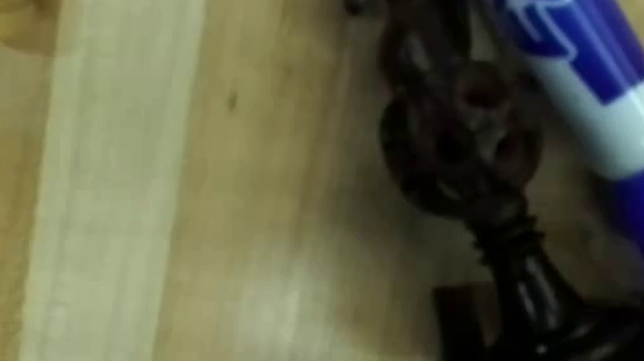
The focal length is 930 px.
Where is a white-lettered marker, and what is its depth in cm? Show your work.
Location: (569, 33)
Endpoints: (528, 61), (619, 7)
Size in the image = √((619 − 528)² + (61 − 7)²) = 106 px
Real size ≈ 1.6 cm
Depth = focal length × real size / size in the image = 930 × 1.6 / 106 = 14.0 cm
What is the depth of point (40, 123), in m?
0.173
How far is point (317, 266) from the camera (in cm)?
17.3
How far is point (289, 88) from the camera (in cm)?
16.7
